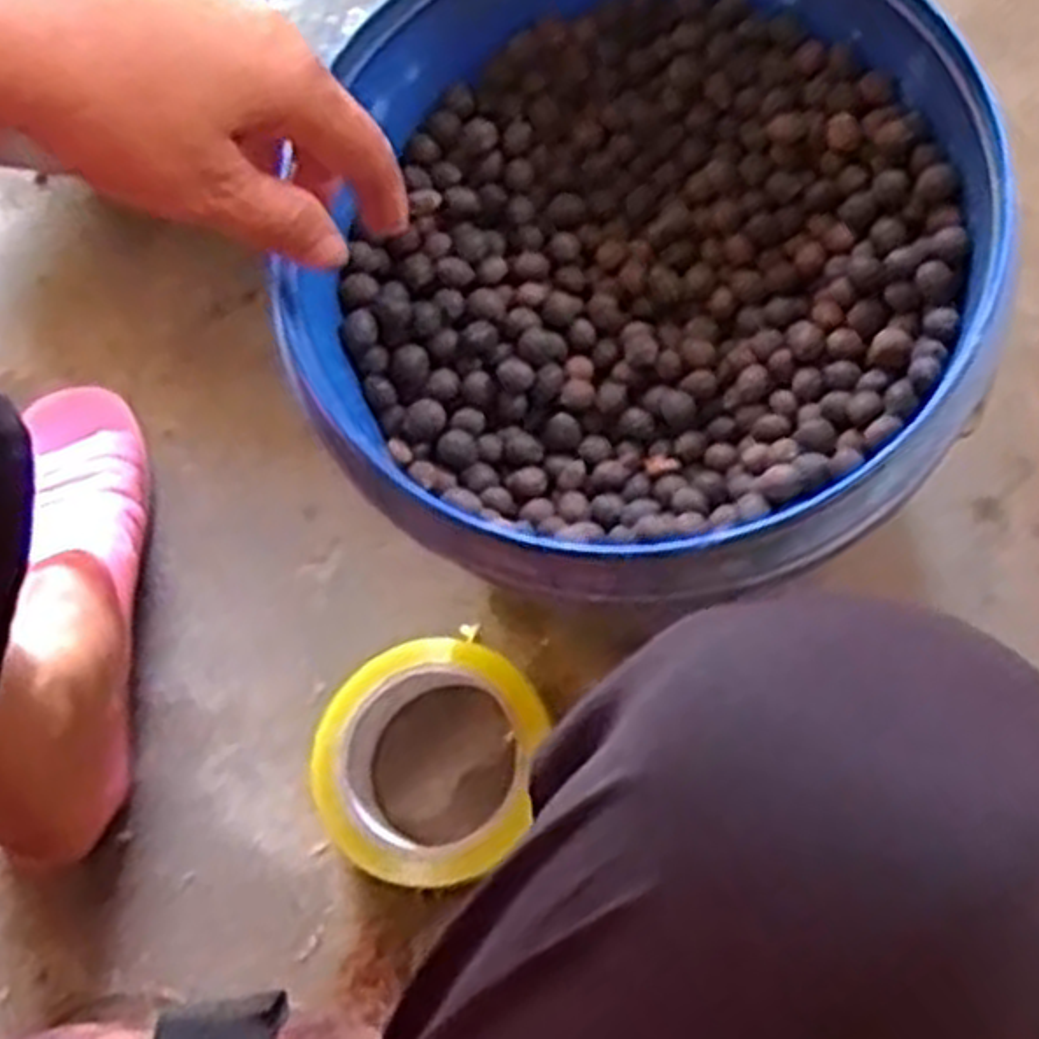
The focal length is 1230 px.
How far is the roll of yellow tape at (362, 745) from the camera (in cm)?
59.4
